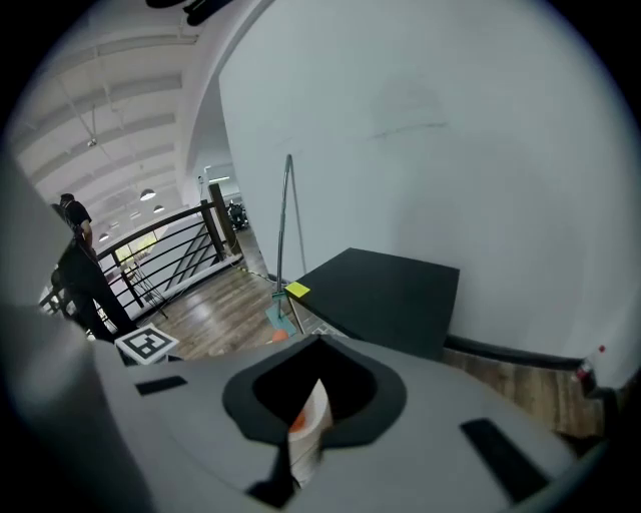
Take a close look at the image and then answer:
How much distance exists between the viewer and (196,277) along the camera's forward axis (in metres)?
1.892

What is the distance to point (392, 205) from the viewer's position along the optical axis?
47.2cm

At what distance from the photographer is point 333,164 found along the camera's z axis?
21.70 inches

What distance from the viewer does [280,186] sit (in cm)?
80.8

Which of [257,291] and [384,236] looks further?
[257,291]

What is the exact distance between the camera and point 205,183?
11.554 feet

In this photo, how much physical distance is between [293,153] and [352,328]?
76.5 cm

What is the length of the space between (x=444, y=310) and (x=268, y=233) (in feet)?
3.699

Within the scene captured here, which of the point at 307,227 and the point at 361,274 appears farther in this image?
the point at 307,227

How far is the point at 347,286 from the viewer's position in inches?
15.86

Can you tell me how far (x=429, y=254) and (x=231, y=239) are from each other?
102.00 inches

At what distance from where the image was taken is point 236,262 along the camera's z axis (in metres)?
2.279

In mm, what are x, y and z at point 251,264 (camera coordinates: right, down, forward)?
(-1015, 100, 2086)

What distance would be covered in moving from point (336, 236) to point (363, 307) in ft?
1.411

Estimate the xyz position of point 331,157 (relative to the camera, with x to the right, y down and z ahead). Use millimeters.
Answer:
(36, -397, 542)

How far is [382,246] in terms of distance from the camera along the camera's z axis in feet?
1.833

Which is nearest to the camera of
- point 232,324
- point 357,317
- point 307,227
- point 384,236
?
point 357,317
